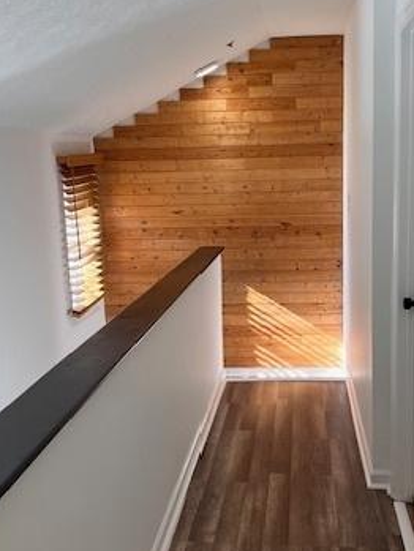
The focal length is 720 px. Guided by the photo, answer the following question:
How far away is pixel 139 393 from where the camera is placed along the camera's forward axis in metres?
2.56

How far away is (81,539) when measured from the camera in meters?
1.84

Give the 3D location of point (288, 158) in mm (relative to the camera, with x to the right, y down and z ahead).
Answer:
(620, -885, 5463)

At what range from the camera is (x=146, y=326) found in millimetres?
2599

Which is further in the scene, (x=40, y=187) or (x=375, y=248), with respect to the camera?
(x=40, y=187)

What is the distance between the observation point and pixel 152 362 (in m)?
2.81

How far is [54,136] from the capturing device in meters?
4.69

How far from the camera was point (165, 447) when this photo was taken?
3020 millimetres

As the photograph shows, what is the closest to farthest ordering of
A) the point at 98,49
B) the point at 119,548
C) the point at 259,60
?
1. the point at 119,548
2. the point at 98,49
3. the point at 259,60

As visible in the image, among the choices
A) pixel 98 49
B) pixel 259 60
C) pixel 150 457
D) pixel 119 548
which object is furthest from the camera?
pixel 259 60

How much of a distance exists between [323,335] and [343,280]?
47 cm

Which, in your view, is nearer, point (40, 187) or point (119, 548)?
point (119, 548)

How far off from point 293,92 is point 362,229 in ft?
6.51

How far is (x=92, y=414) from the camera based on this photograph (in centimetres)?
195

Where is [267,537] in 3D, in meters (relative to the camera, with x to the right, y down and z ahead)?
(0.25, 1.08, 2.93)

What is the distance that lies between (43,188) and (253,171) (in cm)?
172

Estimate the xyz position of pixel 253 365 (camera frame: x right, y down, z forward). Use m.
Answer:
(0.37, 0.71, 5.67)

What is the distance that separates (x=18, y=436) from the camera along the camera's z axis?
1521mm

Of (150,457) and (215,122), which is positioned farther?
(215,122)

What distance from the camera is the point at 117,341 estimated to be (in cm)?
232

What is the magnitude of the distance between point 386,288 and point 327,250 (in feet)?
7.53

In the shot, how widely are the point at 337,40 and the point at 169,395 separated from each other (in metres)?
3.25

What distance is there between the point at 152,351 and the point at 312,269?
9.63 ft
